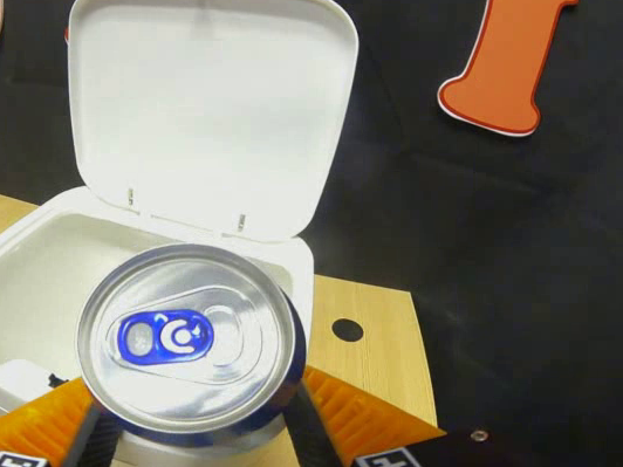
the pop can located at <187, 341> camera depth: 3.8 inches
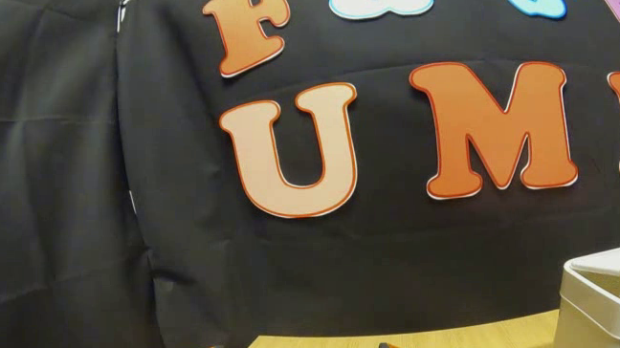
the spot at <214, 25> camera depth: 29.5 inches
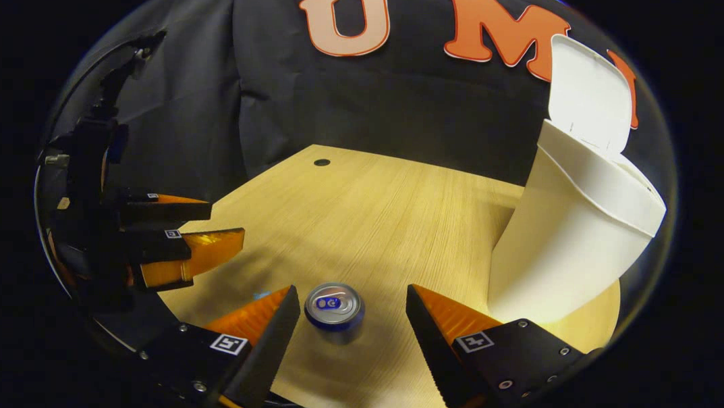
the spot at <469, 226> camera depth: 16.2 inches
